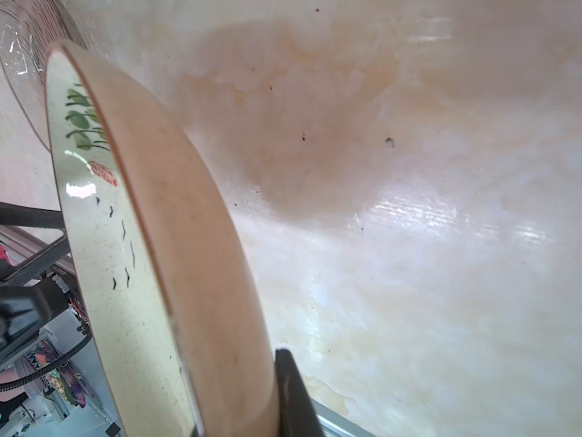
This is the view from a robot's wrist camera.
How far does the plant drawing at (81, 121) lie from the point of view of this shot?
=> 12.2 cm
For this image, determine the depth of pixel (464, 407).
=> 20.4 cm
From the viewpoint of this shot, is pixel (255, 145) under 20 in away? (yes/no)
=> yes
